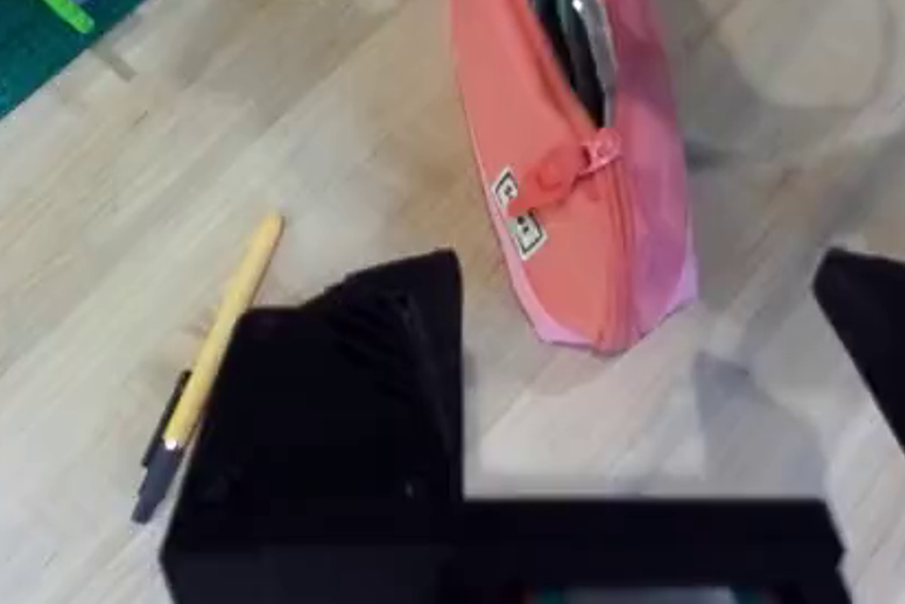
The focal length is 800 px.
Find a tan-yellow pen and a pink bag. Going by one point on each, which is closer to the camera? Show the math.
Tan-yellow pen: pixel (164, 457), depth: about 34.1 cm
Pink bag: pixel (584, 181), depth: about 29.3 cm
Comparison: 29.3 < 34.1
Answer: pink bag
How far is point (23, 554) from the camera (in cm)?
33.6
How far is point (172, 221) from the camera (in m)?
0.391
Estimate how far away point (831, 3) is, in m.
0.427
